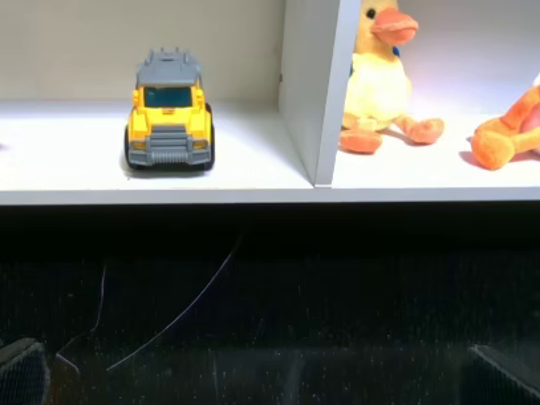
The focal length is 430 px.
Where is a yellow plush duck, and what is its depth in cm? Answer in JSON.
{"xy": [381, 85], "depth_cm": 33.6}
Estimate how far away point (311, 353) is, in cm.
29.9
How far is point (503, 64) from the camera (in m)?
0.401
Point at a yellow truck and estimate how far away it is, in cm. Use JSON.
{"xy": [169, 141], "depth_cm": 28.2}
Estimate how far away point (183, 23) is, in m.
0.407
